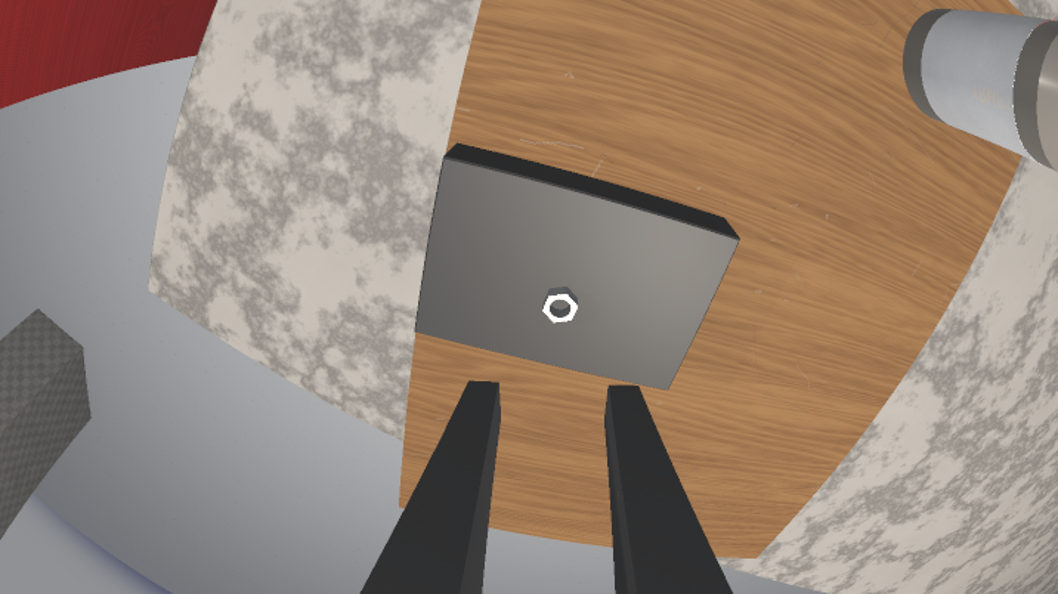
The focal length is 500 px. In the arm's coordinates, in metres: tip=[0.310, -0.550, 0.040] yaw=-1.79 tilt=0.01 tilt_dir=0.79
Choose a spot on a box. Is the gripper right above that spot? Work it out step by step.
Box: pixel (579, 246)
Going straight down, the gripper lands at: (560, 229)
Error right in the image ≈ 0.009 m
Error up in the image ≈ -0.006 m
Image right, in the arm's axes = (cos(yaw), sin(yaw)) = (cos(-1.79), sin(-1.79)) = (-0.217, -0.976)
Image up, in the arm's axes = (-sin(yaw), cos(yaw)) = (0.976, -0.217)
Move = error right × image right + error up × image up = 0.009 × (-0.217, -0.976) + (-0.006) × (0.976, -0.217) = (-0.008, -0.007) m
Goal = tip + move = (0.310, -0.550) + (-0.008, -0.007) = (0.302, -0.557) m
Length of the move = √((-0.008)² + (-0.007)²) = 0.011 m
Lined up (within 0.02 m)? 0.011 < 0.02, so yes
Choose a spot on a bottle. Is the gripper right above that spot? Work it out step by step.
Bottle: pixel (1038, 90)
Going straight down, the gripper lands at: (560, 229)
Error right in the image ≈ 0.155 m
Error up in the image ≈ 0.088 m
Image right, in the arm's axes = (cos(yaw), sin(yaw)) = (cos(-1.79), sin(-1.79)) = (-0.217, -0.976)
Image up, in the arm's axes = (-sin(yaw), cos(yaw)) = (0.976, -0.217)
Move = error right × image right + error up × image up = 0.155 × (-0.217, -0.976) + 0.088 × (0.976, -0.217) = (0.052, -0.170) m
Goal = tip + move = (0.310, -0.550) + (0.052, -0.170) = (0.362, -0.720) m
Length of the move = √(0.052² + (-0.170)²) = 0.178 m
Lined up (within 0.02 m)? 0.178 ≥ 0.02, so no
